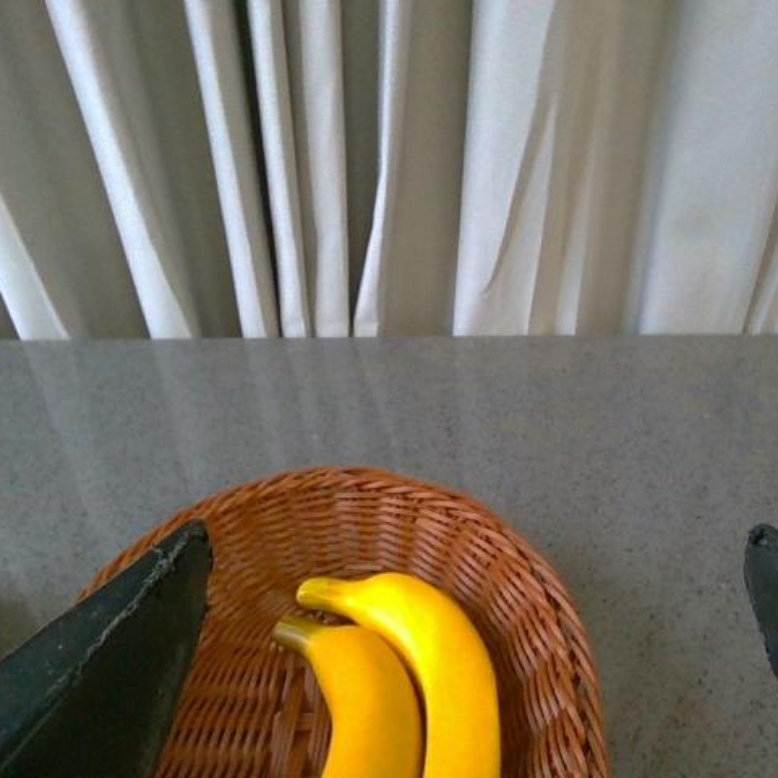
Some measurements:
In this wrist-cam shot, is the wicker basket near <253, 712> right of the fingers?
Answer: No.
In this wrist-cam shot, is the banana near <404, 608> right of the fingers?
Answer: No.
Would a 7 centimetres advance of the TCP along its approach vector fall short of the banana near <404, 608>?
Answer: Yes.
